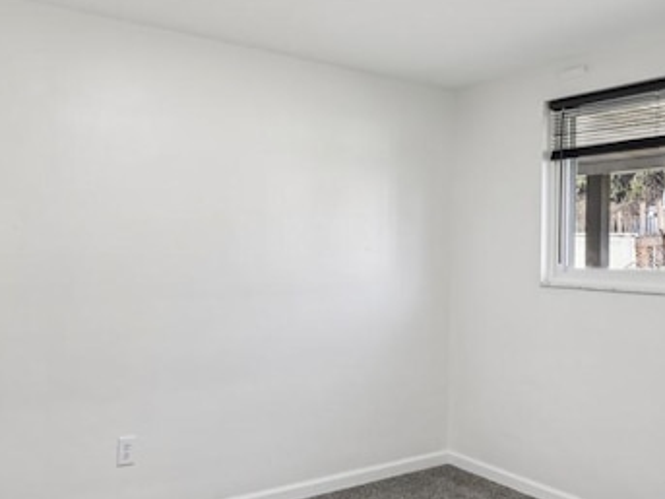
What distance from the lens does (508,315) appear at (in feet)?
12.3

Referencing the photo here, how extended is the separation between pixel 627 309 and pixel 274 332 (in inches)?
67.1

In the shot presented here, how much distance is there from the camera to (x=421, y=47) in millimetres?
3226

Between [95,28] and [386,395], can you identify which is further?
[386,395]

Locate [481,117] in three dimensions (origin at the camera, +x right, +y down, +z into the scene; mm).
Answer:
(858, -784, 3902)

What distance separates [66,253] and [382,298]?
187 cm

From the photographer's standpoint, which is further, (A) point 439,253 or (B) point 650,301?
(A) point 439,253

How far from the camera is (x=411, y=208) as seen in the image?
385cm

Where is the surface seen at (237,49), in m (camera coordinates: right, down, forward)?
(-0.48, -1.00, 3.05)

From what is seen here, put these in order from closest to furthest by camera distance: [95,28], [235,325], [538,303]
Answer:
1. [95,28]
2. [235,325]
3. [538,303]

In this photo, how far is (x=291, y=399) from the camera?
3.27 m

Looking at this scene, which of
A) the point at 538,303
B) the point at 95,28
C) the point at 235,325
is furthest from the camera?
the point at 538,303

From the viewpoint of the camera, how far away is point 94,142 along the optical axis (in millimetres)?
2562

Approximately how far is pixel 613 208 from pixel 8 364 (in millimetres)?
3048

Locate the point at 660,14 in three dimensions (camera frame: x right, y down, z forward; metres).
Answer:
(1.38, -1.01, 2.97)

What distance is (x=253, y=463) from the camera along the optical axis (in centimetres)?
311

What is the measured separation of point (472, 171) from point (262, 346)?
5.67 ft

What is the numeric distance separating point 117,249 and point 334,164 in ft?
4.44

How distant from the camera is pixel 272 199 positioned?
318 cm

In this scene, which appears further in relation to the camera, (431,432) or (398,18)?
(431,432)

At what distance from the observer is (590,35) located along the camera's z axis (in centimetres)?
319

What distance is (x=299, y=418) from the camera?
3.30 meters

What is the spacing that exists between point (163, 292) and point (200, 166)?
63 centimetres
